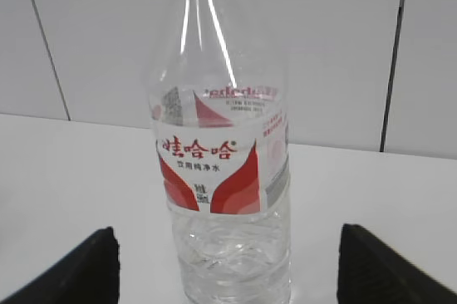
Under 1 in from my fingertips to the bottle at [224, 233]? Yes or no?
No

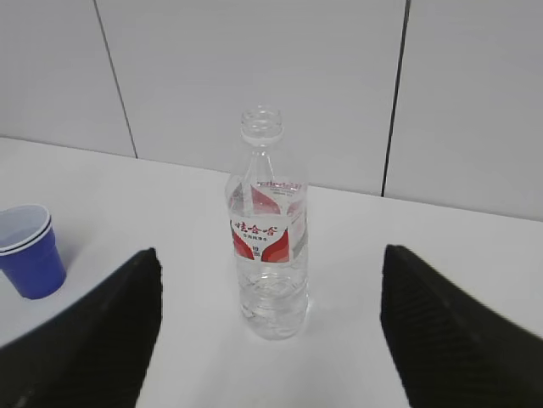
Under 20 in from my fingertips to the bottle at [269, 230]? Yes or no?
Yes

